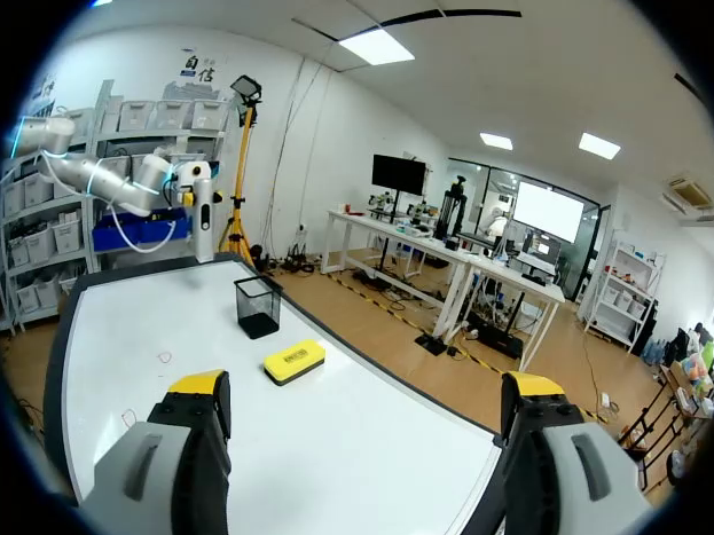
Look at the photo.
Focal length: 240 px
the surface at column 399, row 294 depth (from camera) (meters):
2.652
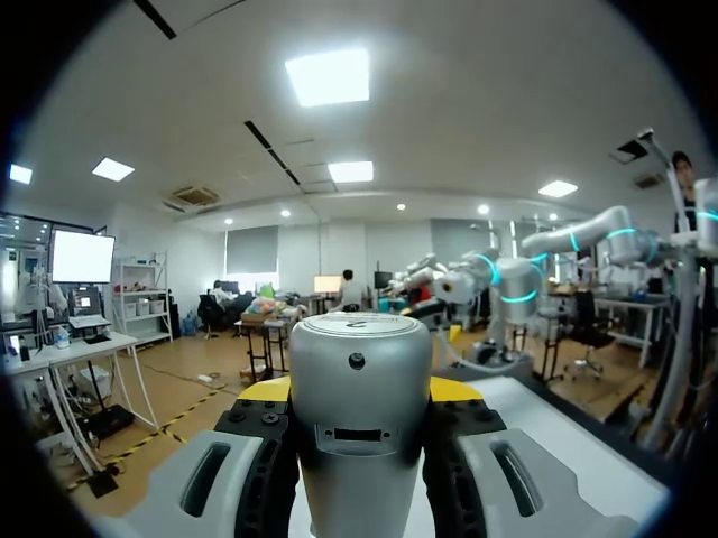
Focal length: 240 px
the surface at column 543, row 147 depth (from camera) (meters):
1.982
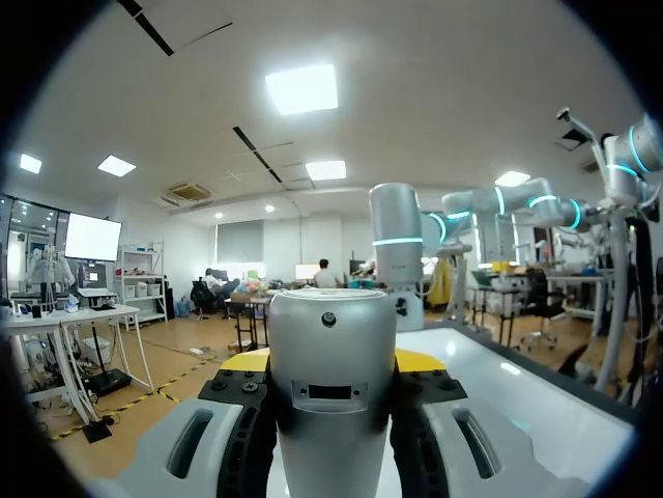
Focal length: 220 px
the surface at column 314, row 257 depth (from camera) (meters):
5.038
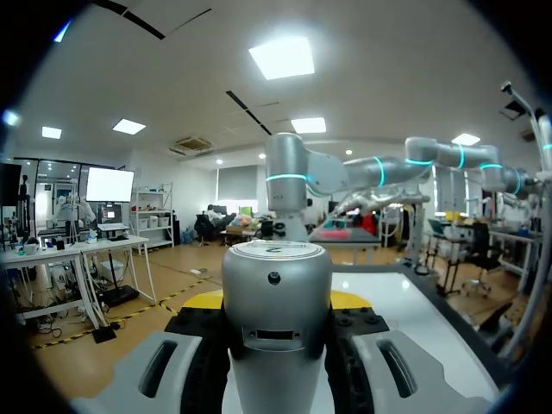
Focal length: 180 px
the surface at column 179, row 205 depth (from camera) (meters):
4.792
